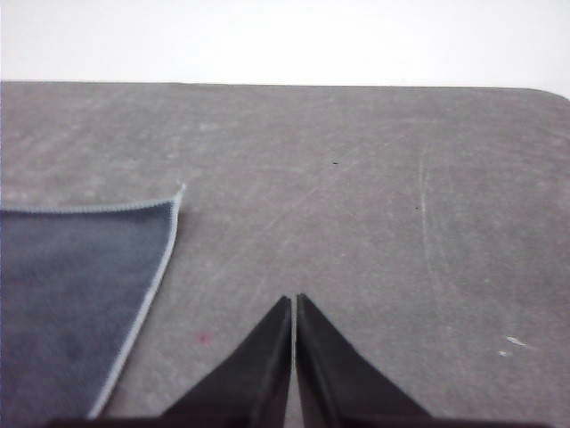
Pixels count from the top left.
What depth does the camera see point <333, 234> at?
13.4 inches.
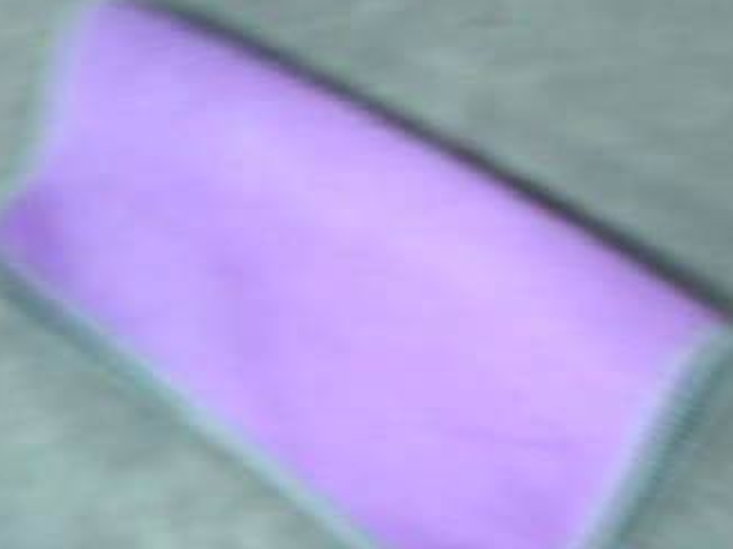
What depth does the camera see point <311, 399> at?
12.6 inches.
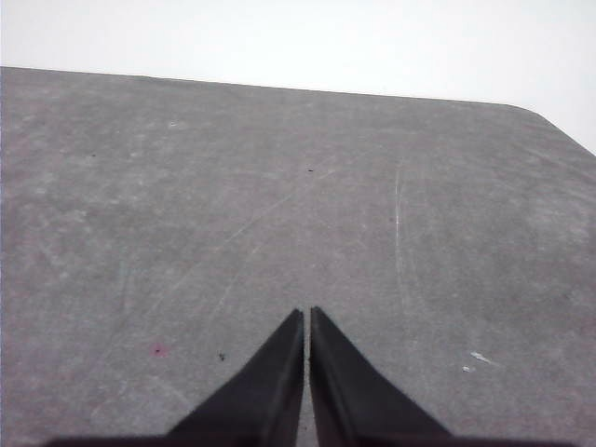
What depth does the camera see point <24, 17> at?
24.5 inches.
